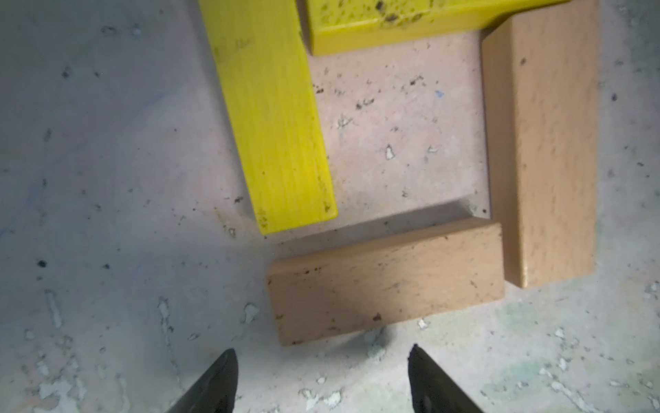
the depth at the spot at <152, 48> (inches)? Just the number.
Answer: 3
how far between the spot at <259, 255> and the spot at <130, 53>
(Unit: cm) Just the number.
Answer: 8
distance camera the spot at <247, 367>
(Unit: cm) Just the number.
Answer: 10
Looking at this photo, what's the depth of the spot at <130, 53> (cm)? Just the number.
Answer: 8
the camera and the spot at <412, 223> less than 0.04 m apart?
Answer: No
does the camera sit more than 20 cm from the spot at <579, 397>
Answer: No
